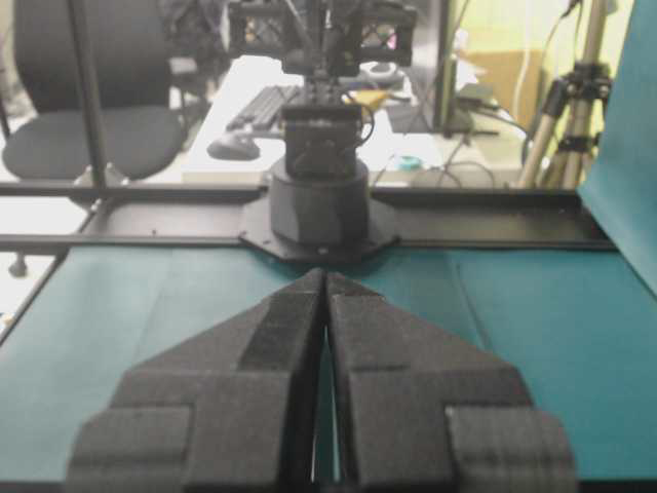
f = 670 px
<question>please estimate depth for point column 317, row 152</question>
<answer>Around 70.1 cm</answer>
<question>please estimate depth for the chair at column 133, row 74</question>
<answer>Around 184.3 cm</answer>
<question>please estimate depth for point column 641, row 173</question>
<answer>Around 75.4 cm</answer>
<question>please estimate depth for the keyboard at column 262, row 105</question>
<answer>Around 159.2 cm</answer>
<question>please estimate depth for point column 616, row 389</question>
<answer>Around 58.1 cm</answer>
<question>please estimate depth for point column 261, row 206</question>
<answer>Around 85.5 cm</answer>
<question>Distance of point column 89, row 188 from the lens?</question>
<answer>Around 90.5 cm</answer>
